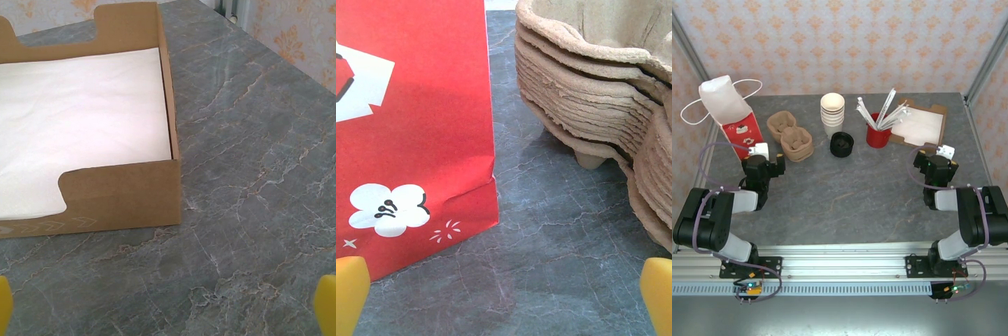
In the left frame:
> Should the end effector go left or right so it's aligned with the napkin box at column 120, row 196?
left
> What advance is still needed to bring the fingertips level with the napkin box at column 120, row 196, in inches? Just the number.
2.9
